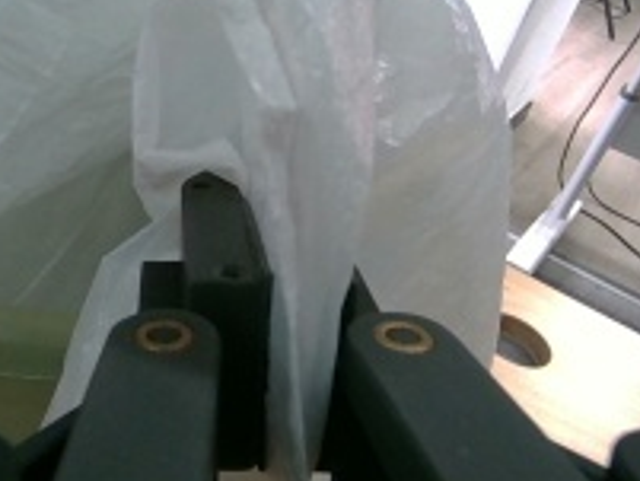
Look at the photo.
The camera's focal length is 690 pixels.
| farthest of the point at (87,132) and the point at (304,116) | The point at (87,132) |
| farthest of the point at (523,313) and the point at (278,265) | The point at (523,313) |
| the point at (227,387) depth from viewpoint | 79 millimetres |
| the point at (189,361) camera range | 66 millimetres |
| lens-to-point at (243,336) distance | 78 millimetres |
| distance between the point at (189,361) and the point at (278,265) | 19 millimetres |
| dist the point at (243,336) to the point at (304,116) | 27 millimetres |
